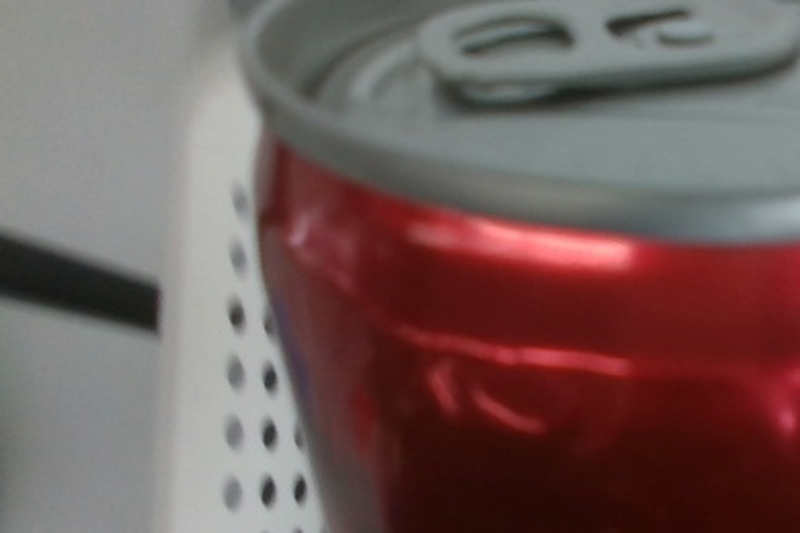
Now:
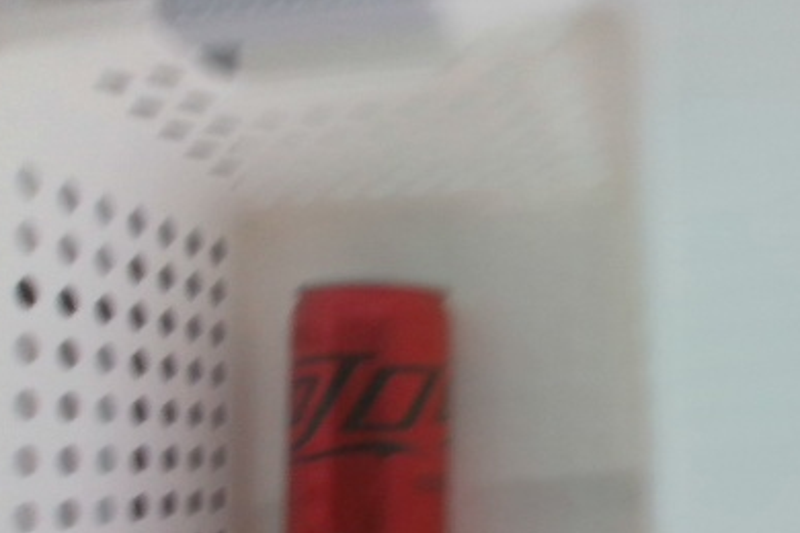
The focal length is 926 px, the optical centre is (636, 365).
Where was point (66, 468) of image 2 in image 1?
[266, 494]
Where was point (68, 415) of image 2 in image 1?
[269, 435]
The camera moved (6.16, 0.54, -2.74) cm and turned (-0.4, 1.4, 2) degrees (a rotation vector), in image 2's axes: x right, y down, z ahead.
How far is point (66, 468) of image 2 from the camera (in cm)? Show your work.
In image 1: (266, 494)
Lens distortion: small
Without the rotation = (266, 494) rotated by (0.4, -1.4, -2) degrees = (245, 502)
Disparity in x = 245 - 66 = 179 px
Pixels from centre = 245 - 636 = -391 px
Depth = (focal length * move right - pixels from centre * move ahead) / disparity = (926 * 6.16 - (-391) * (-2.74)) / 179 = (5704.16 - 1071.34) / 179 = 4632.82 / 179 = 25.9 cm
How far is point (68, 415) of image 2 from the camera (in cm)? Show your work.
In image 1: (269, 435)
Lens distortion: small
Without the rotation = (269, 435) rotated by (0.4, -1.4, -2) degrees = (245, 442)
Disparity in x = 245 - 68 = 177 px
Pixels from centre = 245 - 636 = -391 px
Depth = (focal length * move right - pixels from centre * move ahead) / disparity = (926 * 6.16 - (-391) * (-2.74)) / 177 = (5704.16 - 1071.34) / 177 = 4632.82 / 177 = 26.2 cm
